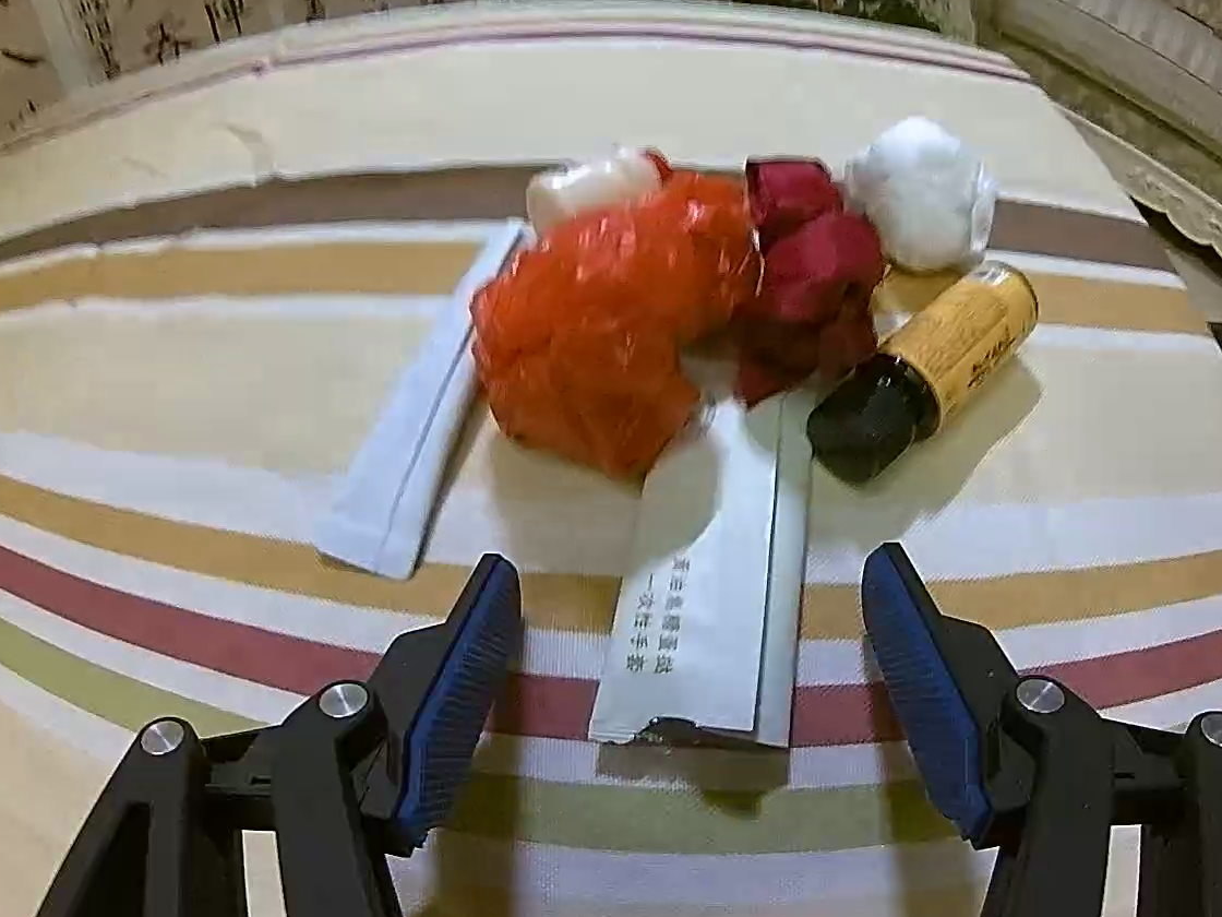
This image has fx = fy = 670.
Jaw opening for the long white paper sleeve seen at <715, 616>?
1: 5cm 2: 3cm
2
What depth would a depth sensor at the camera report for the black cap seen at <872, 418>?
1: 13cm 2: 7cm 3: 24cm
1
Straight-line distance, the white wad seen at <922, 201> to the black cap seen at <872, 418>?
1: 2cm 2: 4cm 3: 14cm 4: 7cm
4
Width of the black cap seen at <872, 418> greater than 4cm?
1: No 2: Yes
1
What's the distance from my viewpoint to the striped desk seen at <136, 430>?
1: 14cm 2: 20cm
1
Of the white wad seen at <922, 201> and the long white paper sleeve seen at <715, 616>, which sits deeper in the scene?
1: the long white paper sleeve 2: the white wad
2
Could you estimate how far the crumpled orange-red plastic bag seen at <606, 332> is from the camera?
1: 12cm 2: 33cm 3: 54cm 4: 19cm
1
